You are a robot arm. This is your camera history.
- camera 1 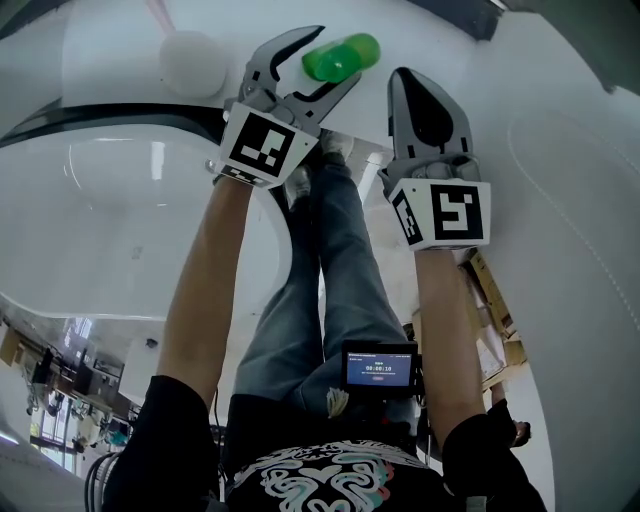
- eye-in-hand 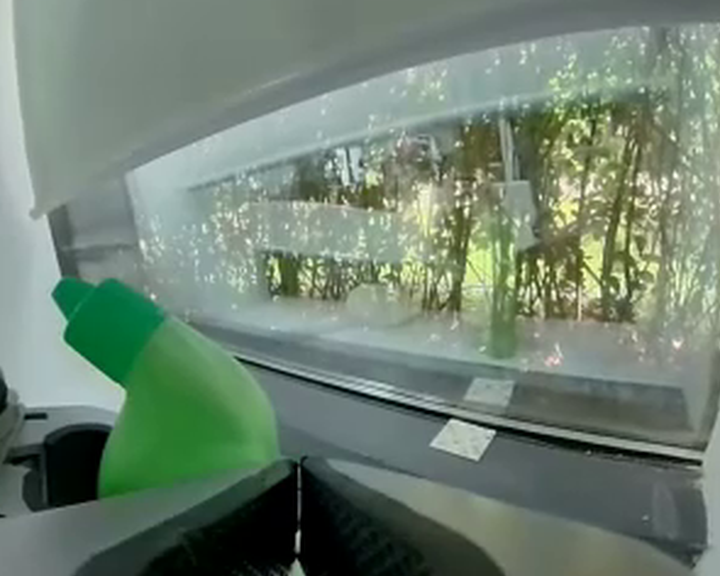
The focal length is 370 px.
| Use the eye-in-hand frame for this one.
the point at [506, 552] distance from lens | 0.064 metres |
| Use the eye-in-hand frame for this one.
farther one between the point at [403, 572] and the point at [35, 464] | The point at [35, 464] |
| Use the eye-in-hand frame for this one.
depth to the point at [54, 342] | 0.528 metres |
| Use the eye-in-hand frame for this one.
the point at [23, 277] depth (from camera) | 0.473 metres |
